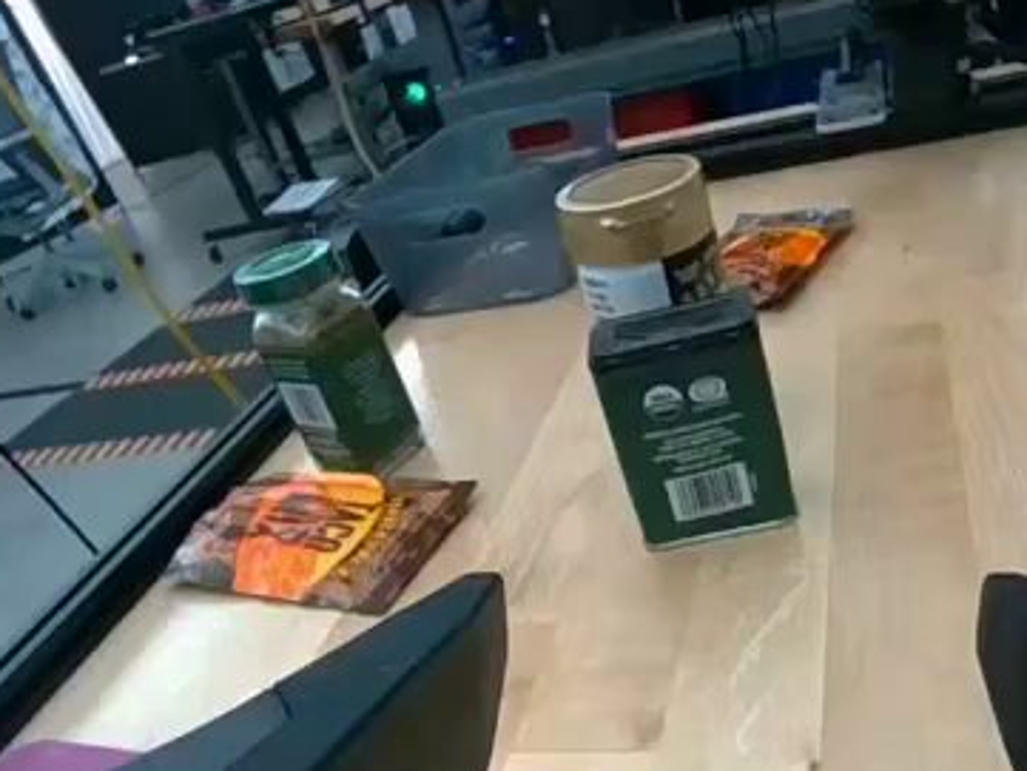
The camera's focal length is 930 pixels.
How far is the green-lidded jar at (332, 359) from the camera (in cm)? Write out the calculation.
Physical size ≈ 5.3 cm
Edge pixels: (279, 386), (383, 334)
Size in pixels = √((383 - 279)² + (386 - 334)²) = 116 px
Depth = focal length × physical size / size in pixels = 930 × 5.3 / 116 = 42.5 cm
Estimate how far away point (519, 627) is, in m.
0.330
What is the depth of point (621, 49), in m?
2.302
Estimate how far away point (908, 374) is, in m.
0.406
